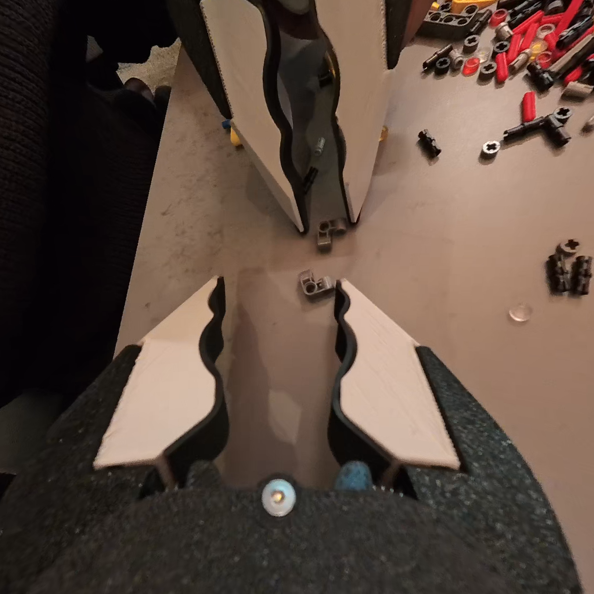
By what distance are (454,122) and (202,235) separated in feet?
0.52

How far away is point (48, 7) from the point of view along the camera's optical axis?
0.20 meters

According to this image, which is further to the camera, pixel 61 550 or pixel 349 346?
pixel 349 346

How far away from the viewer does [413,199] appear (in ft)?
0.53

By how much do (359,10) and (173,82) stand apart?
20.4cm

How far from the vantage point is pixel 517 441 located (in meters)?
0.12

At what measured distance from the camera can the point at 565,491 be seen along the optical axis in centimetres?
10.9

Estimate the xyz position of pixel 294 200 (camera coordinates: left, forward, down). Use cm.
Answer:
(0.2, 15.5, -4.9)

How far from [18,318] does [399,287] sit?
24.8cm

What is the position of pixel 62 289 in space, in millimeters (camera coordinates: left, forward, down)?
(198, 242, -6)

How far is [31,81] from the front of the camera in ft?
0.59

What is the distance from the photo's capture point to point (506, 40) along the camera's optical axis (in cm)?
17.0

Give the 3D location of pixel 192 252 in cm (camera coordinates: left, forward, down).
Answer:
(6.9, 19.3, -2.9)

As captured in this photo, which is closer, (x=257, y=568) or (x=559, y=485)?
(x=257, y=568)

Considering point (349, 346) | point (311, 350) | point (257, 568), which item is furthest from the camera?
point (311, 350)

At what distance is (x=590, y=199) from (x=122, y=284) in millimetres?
325

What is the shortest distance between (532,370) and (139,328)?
208mm

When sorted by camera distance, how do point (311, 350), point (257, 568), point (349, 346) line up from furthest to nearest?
point (311, 350), point (349, 346), point (257, 568)

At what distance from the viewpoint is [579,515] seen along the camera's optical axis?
0.11m

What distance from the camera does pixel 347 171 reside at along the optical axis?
0.14m

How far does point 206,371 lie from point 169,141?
22.1 centimetres

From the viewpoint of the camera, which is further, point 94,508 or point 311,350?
point 311,350

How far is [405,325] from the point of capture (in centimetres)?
14.3
